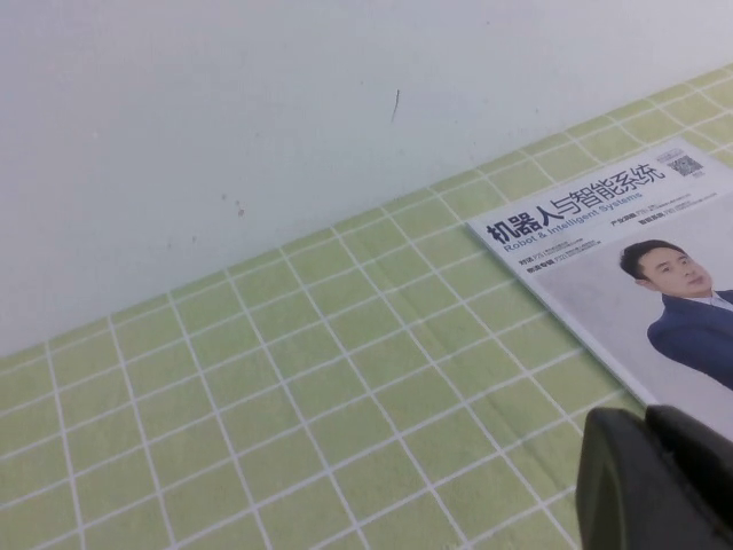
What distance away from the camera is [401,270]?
56.0cm

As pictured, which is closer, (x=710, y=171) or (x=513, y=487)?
(x=513, y=487)

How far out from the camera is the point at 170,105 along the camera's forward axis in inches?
19.12

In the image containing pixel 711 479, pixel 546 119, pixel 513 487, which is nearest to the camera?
pixel 711 479

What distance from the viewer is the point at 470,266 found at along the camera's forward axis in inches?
21.69

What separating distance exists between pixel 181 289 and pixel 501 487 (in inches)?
12.37

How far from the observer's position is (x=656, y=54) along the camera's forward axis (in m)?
0.67

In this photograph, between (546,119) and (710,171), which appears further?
(546,119)

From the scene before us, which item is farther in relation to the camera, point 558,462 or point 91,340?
point 91,340

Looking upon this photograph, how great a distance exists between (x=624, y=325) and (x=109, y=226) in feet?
1.25

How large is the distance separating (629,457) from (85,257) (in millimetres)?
504

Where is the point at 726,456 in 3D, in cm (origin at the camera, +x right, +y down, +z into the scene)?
(4.8, 2.3, 9.2)

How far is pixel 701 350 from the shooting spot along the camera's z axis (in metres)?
0.45

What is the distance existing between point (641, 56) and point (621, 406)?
0.39 metres

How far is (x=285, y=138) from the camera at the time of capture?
1.794 feet

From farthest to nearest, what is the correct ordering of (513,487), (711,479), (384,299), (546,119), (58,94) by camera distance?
(546,119)
(384,299)
(58,94)
(513,487)
(711,479)

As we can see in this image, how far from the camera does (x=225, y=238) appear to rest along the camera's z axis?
57.9cm

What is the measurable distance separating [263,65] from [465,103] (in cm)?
19.4

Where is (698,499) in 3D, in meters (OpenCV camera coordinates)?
(0.040, 0.025, 0.082)

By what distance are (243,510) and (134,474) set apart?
82 millimetres

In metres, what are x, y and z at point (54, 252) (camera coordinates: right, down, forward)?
(-0.227, -0.024, 0.515)

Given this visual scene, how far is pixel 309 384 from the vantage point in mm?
483

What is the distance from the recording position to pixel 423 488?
16.14 inches
